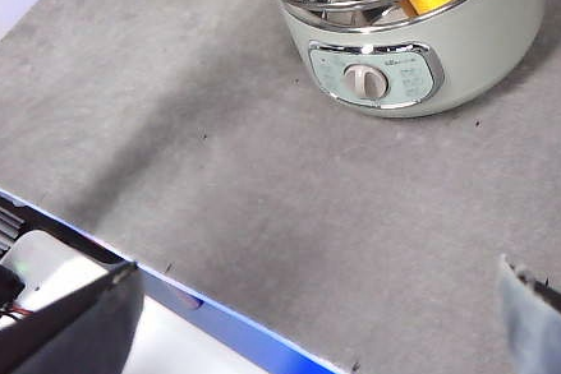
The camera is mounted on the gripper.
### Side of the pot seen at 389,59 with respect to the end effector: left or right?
For the pot seen at 389,59, it's right.

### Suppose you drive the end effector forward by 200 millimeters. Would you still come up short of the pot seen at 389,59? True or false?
true

